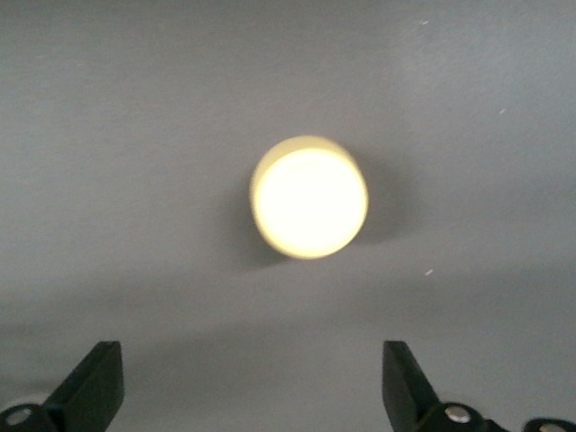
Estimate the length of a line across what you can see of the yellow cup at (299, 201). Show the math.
Actual size ≈ 6.2 cm
Opposite edges: (255, 224), (360, 171)
Size in the image = √((360 - 255)² + (224 - 171)²) = 118 px
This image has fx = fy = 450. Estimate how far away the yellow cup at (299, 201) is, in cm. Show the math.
Distance from the camera = focal length · actual size / size in the image = 450 · 6.2 / 118 = 23.6 cm
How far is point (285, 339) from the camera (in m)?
0.320
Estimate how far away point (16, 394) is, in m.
0.325
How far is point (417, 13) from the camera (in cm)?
29.7
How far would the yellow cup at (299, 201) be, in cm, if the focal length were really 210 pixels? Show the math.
Distance from the camera = focal length · actual size / size in the image = 210 · 6.2 / 118 = 11.0 cm
